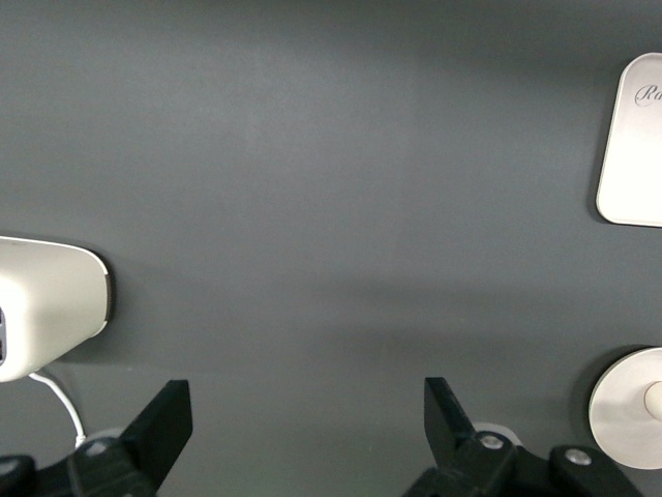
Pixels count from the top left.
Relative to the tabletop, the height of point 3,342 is 17 centimeters.
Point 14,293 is 17 centimeters above the tabletop.
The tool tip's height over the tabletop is 41 centimeters.
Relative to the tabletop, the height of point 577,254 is 0 centimeters.
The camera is 56 centimeters above the tabletop.
